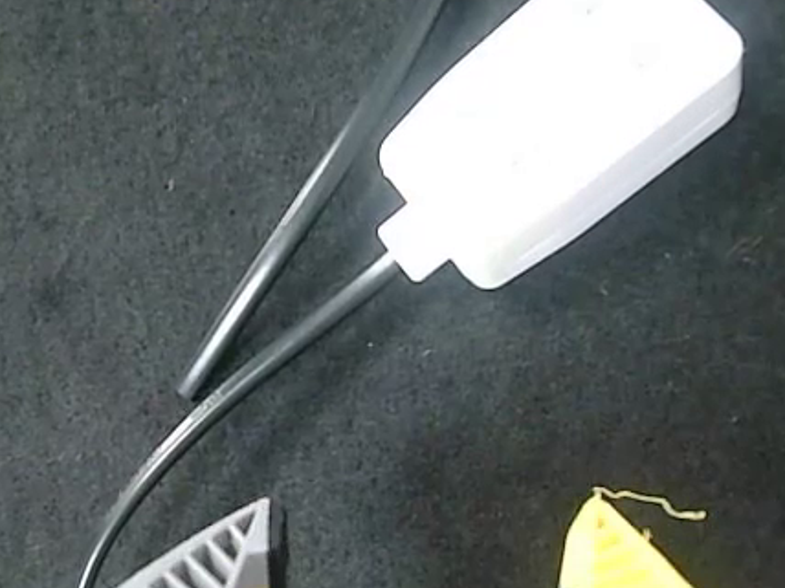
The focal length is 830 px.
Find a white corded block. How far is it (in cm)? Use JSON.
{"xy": [613, 74], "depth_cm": 12.0}
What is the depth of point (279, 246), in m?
0.16
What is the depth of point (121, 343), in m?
0.17
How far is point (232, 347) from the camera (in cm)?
16.1
